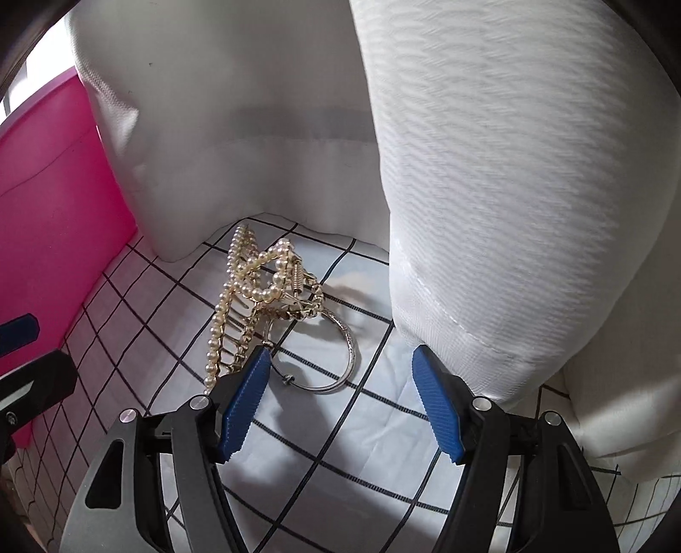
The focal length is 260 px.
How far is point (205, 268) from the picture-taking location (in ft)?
0.521

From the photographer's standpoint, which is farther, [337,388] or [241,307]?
[241,307]

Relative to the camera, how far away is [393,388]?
109 mm

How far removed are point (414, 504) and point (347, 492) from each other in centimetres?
2.9

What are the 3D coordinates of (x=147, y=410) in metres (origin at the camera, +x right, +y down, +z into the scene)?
(-0.105, 0.066, 0.102)

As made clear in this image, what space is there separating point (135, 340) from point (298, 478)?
0.424ft

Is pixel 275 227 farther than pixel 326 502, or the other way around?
pixel 275 227

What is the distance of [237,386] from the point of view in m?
0.082

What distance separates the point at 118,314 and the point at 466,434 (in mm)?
216

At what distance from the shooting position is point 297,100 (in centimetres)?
10.2

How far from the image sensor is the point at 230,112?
0.118 meters

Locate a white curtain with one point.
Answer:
[490, 192]

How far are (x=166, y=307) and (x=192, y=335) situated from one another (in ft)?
0.112

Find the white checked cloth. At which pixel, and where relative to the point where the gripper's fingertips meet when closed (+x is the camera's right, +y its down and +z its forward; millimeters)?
(341, 443), offset (-1, 27, -33)

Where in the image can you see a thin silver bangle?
(336, 362)

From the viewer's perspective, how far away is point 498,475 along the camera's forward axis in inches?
1.68

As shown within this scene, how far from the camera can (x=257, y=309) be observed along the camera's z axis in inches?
5.22

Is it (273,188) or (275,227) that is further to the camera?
(275,227)

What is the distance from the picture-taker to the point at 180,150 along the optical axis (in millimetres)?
120

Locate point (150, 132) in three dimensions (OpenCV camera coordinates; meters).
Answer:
(-0.105, -0.087, 0.096)
